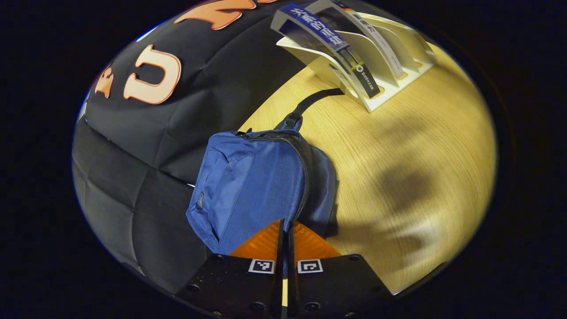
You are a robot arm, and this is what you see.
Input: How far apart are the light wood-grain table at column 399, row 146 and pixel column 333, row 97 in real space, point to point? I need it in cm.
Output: 22.0 cm.
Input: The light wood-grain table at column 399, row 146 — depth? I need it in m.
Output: 0.167 m.
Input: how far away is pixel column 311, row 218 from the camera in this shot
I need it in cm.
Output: 16.4 cm.
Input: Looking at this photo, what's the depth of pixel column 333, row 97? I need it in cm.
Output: 30.9 cm.
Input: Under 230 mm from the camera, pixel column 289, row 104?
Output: Nope.
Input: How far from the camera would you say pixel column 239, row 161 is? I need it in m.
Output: 0.293 m.
